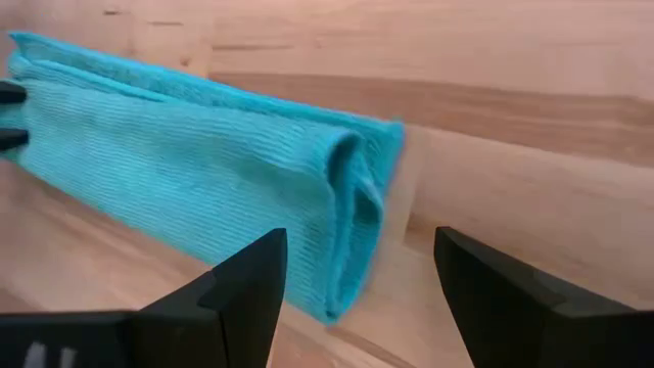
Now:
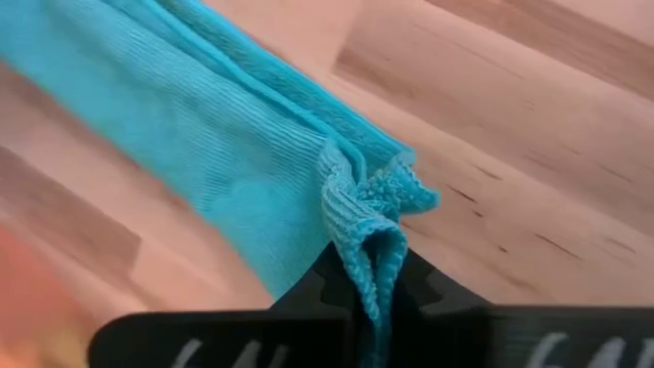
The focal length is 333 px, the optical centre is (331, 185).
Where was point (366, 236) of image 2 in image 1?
on the gripper
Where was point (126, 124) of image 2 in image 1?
hidden
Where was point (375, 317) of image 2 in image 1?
on the gripper
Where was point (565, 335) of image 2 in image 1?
on the gripper
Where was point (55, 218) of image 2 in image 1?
out of view
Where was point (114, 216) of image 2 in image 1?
out of view
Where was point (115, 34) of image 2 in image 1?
[172, 234]
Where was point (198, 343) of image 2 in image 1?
on the gripper
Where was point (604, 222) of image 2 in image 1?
out of view
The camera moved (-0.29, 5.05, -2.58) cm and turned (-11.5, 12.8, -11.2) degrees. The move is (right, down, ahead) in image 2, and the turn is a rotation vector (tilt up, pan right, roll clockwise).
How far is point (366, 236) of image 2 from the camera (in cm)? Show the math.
Same point in image 1: it moves with the camera, so can't triangulate
Estimated depth ~ 9.0 cm
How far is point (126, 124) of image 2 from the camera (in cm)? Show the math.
Same point in image 1: hidden, so can't triangulate
Estimated depth ~ 17.8 cm
